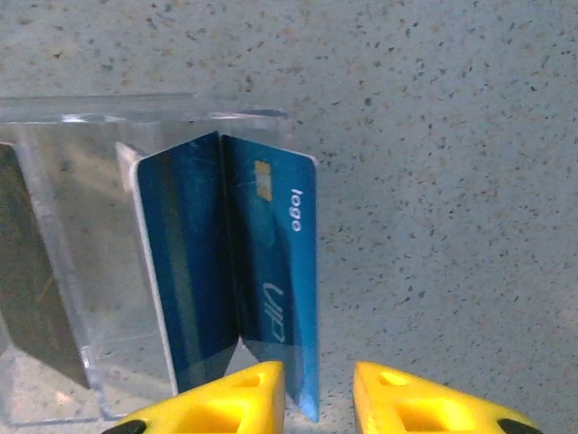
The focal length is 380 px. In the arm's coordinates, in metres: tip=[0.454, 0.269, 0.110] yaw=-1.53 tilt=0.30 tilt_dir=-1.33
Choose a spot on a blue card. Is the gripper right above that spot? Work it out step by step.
Blue card: at (278, 263)
Spot straight below the gripper: (298, 331)
Gap right in the picture ≈ -0.002 m
Gap up in the picture ≈ 0.017 m
Picture right, in the arm's axes = (cos(yaw), sin(yaw)) = (cos(-1.53), sin(-1.53)) = (0.041, -0.999)
Picture up, in the arm's axes = (-sin(yaw), cos(yaw)) = (0.999, 0.041)
Move = gap right × picture right + gap up × picture up = -0.002 × (0.041, -0.999) + 0.017 × (0.999, 0.041) = (0.017, 0.003) m
New position = tip + move = (0.454, 0.269) + (0.017, 0.003) = (0.471, 0.272) m
Distance to move = √(0.017² + 0.003²) = 0.017 m
Lined up (within 0.02 m)? 0.017 < 0.02, so yes
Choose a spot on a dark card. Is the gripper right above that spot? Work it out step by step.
Dark card: at (29, 283)
Spot straight below the gripper: (298, 331)
Gap right in the picture ≈ -0.081 m
Gap up in the picture ≈ 0.007 m
Picture right, in the arm's axes = (cos(yaw), sin(yaw)) = (cos(-1.53), sin(-1.53)) = (0.041, -0.999)
Picture up, in the arm's axes = (-sin(yaw), cos(yaw)) = (0.999, 0.041)
Move = gap right × picture right + gap up × picture up = -0.081 × (0.041, -0.999) + 0.007 × (0.999, 0.041) = (0.004, 0.081) m
New position = tip + move = (0.454, 0.269) + (0.004, 0.081) = (0.458, 0.350) m
Distance to move = √(0.004² + 0.081²) = 0.081 m
Lined up (within 0.02 m)? 0.081 ≥ 0.02, so no
